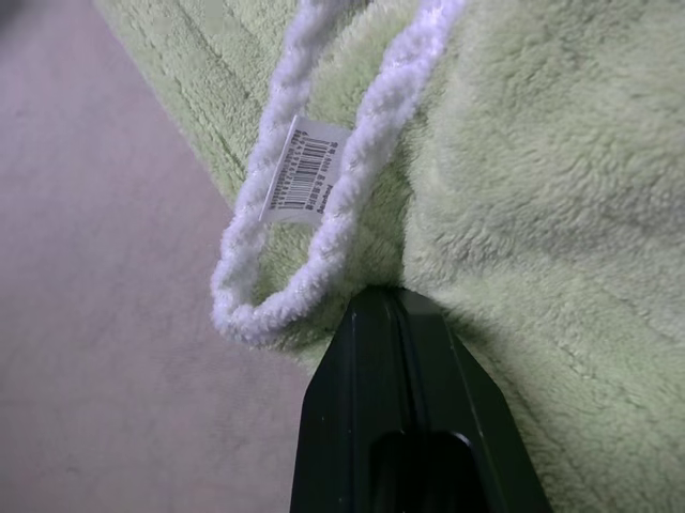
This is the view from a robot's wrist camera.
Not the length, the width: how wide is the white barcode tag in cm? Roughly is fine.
1 centimetre

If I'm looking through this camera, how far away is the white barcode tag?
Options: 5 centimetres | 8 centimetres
8 centimetres

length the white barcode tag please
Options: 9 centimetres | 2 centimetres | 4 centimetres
2 centimetres

